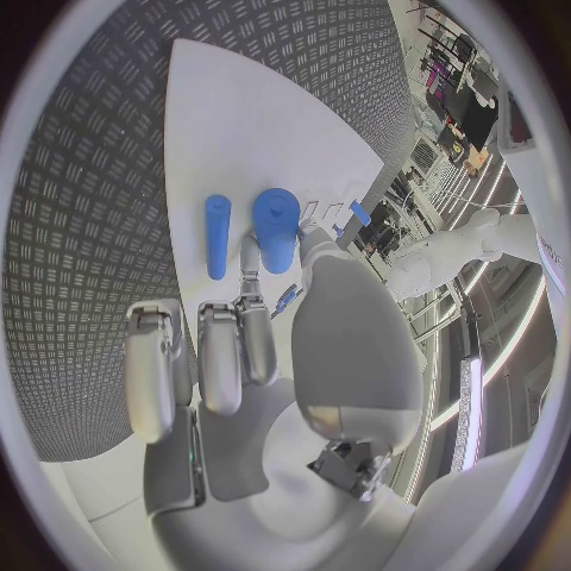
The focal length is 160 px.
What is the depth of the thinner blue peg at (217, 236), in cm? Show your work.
True size ≈ 4.8 cm
Opposite edges: (217, 195), (217, 280)
Apparent size = 280 − 195 = 85 px
Depth = focal length × true size ÷ apparent size = 160 × 4.8 ÷ 85 = 9.0 cm
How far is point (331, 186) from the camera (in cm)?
16.9
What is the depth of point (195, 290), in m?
0.13
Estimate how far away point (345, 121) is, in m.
0.11
